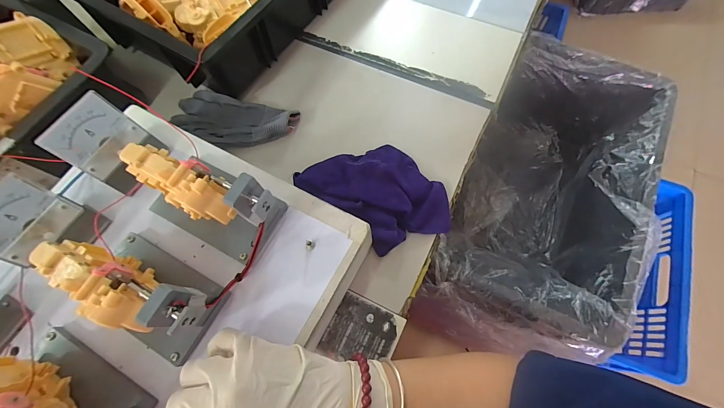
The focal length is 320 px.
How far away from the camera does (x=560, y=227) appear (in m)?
0.726

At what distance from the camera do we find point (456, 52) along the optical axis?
0.475 m

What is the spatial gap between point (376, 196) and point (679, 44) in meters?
1.873

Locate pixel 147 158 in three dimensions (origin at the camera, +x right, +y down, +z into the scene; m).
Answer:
(-0.174, -0.037, 0.258)

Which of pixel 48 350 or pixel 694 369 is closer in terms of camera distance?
pixel 48 350

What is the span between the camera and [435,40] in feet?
1.602

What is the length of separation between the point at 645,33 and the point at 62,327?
2196 mm

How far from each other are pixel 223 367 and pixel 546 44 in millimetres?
781

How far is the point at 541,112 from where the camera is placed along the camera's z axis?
2.426 ft

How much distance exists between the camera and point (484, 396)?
279 millimetres

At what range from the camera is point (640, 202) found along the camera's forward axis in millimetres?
520

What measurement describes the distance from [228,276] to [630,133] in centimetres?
72.1

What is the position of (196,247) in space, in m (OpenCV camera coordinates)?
(-0.160, 0.042, 0.307)

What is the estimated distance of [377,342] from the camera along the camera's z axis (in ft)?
1.105

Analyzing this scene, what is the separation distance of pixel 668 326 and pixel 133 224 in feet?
3.281

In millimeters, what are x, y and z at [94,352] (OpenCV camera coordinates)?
(-240, 133, 285)

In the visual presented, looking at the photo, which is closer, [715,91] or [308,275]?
[308,275]

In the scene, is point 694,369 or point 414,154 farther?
point 694,369

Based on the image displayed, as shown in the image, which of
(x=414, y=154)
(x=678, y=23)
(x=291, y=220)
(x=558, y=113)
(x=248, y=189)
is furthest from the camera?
(x=678, y=23)

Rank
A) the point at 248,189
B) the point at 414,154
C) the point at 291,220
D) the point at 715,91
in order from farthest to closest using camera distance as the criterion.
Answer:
the point at 715,91 > the point at 414,154 > the point at 291,220 > the point at 248,189

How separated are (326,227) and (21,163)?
374 millimetres

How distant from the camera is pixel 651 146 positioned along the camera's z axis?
56.1 cm

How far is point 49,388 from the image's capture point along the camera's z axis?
24.3 centimetres
